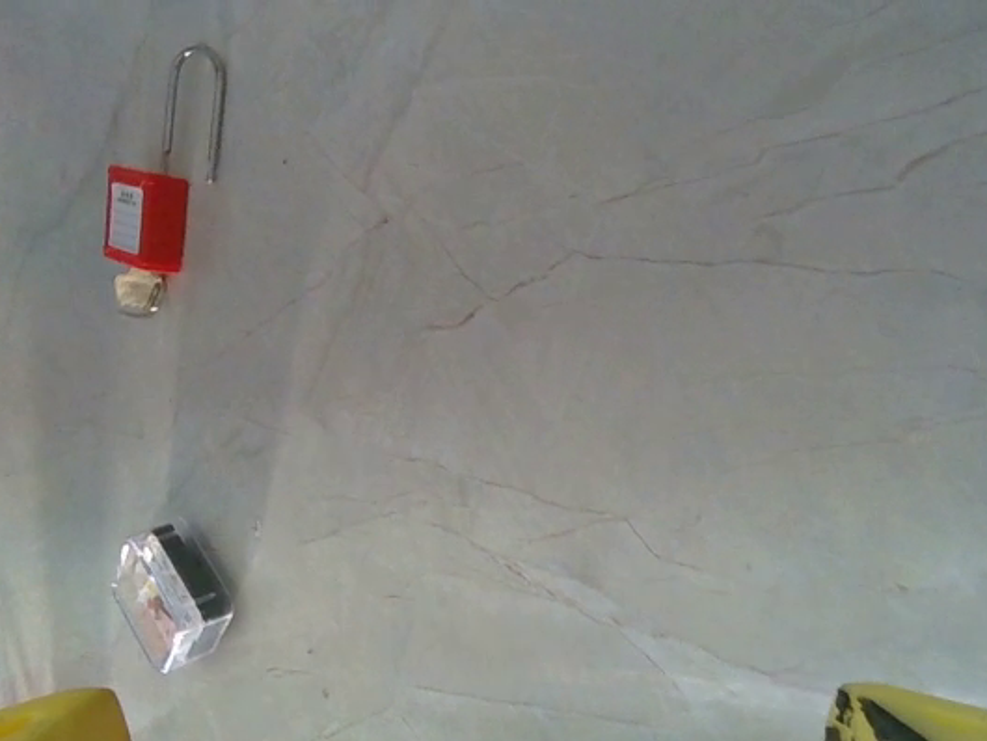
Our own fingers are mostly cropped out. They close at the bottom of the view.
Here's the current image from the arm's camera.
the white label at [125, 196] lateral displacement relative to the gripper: 16.3 centimeters left
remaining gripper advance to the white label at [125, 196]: 29.4 centimeters
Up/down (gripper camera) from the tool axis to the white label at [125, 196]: up
